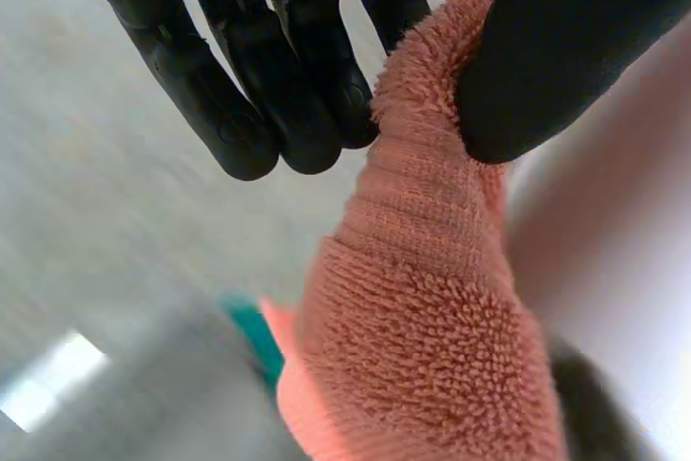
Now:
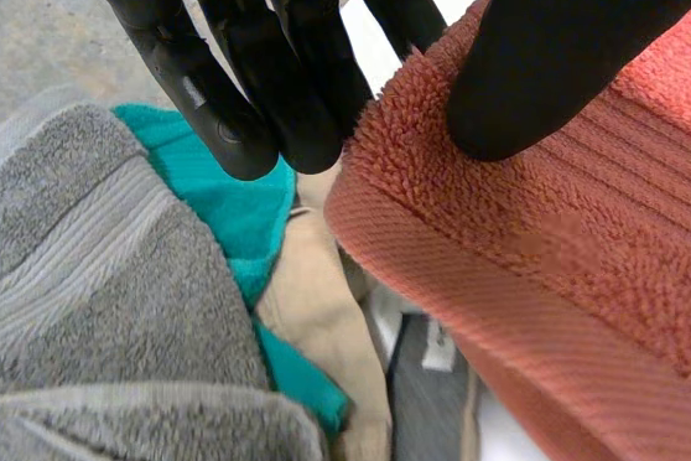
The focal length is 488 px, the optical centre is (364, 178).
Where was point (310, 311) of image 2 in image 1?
out of view
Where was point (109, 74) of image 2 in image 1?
[206, 257]
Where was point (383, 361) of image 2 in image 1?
out of view
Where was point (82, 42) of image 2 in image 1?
[189, 226]
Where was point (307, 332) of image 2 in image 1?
out of view
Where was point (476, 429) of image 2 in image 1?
out of view
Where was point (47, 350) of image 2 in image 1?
out of view
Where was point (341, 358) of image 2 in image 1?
out of view
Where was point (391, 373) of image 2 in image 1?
out of view
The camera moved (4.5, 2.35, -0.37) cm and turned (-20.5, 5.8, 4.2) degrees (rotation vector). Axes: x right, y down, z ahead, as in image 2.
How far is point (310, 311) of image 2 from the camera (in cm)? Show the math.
Match in image 1: out of view, so can't triangulate
Estimated depth ≈ 20.9 cm
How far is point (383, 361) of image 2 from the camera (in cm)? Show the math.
Match in image 1: out of view, so can't triangulate
Estimated depth ≈ 19.4 cm
